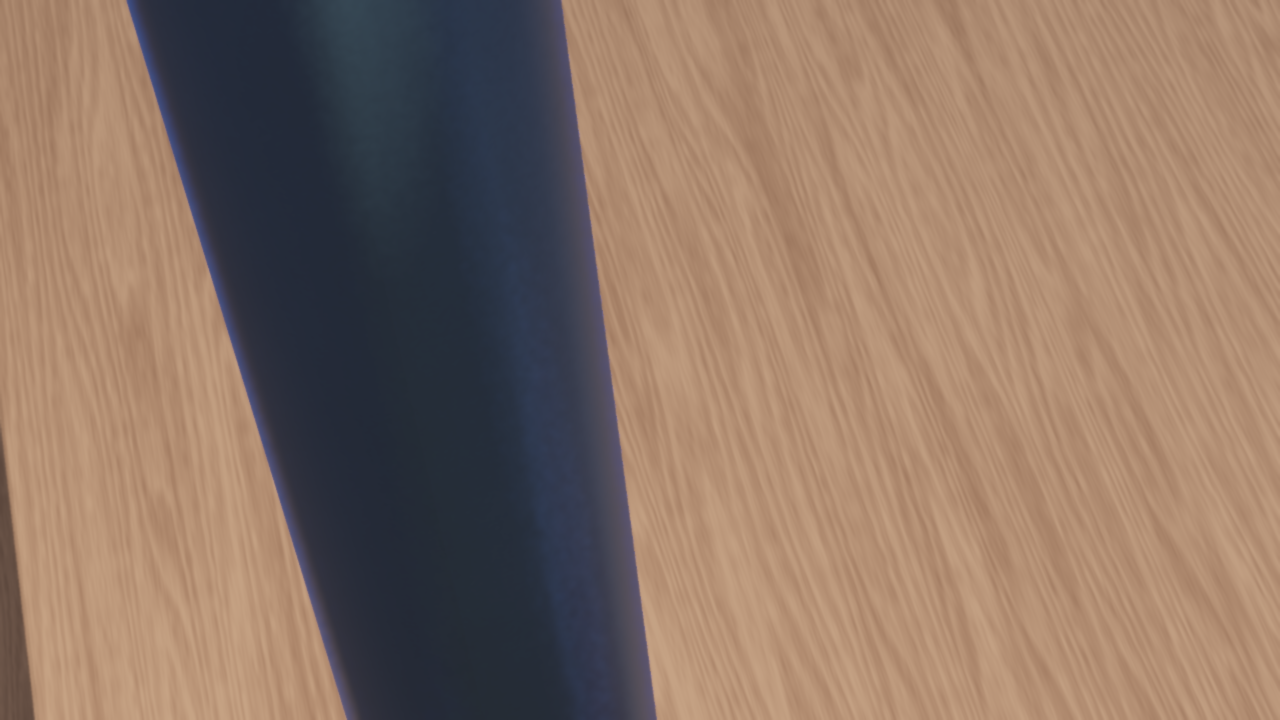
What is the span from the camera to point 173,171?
93.9 cm

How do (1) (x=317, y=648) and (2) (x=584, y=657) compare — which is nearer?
(2) (x=584, y=657)

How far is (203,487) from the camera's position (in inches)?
33.51

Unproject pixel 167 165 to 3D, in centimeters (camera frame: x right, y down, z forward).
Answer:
(-18.3, -7.5, 94.1)

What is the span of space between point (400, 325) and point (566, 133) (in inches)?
1.18

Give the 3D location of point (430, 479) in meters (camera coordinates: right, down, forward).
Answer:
(-0.026, 0.015, 0.306)

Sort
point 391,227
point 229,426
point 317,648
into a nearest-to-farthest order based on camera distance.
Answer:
point 391,227 → point 317,648 → point 229,426

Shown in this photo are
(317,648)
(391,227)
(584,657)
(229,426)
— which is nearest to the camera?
(391,227)

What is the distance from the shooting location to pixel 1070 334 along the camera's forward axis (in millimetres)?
842

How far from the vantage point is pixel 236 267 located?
0.940ft

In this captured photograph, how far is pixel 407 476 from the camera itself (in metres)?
0.306

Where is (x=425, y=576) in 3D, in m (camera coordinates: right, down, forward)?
(-0.028, 0.029, 0.322)

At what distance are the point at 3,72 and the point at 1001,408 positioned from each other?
0.431 metres

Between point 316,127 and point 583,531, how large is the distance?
8.8cm

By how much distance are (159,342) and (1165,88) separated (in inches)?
15.09

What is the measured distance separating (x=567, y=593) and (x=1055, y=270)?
0.550 meters

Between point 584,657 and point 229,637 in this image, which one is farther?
point 229,637

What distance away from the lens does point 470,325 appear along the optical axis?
288mm

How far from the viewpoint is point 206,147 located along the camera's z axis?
271 millimetres

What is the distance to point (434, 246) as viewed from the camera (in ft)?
0.910

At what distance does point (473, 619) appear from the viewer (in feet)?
1.081

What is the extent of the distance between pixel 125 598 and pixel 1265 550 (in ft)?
1.250

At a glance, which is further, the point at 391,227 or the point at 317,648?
the point at 317,648
